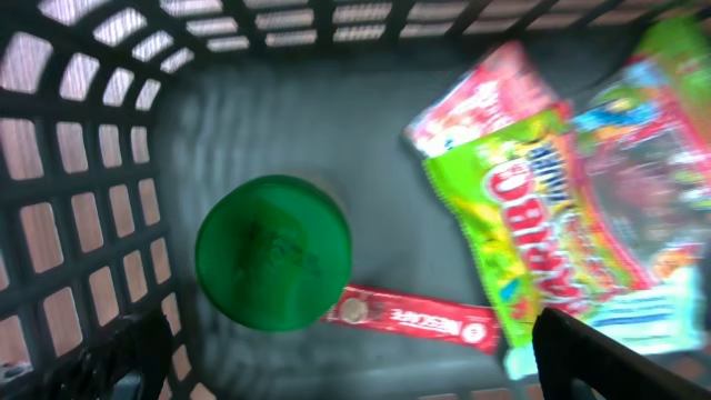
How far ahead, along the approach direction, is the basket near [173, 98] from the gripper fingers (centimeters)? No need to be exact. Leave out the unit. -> 15
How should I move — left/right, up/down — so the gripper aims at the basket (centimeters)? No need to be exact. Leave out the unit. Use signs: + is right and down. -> (-11, -3)
